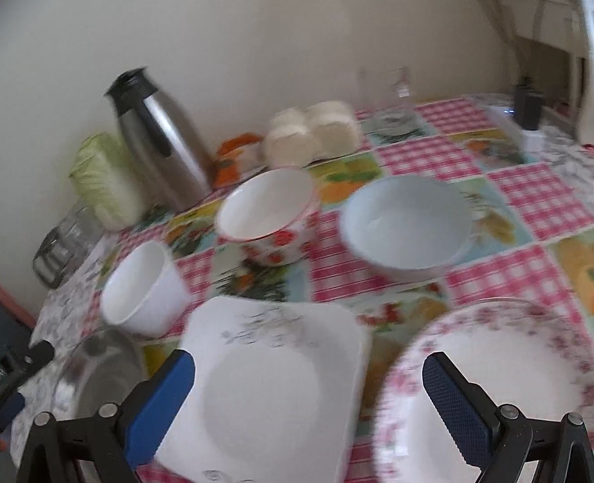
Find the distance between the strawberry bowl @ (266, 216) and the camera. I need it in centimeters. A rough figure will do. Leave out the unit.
31

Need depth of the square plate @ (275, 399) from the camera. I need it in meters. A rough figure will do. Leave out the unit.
0.19

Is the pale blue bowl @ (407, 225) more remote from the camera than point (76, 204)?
no

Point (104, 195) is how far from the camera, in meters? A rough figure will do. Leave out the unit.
0.43

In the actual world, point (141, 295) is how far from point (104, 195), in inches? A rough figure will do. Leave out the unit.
10

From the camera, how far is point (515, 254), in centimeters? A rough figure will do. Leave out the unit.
21

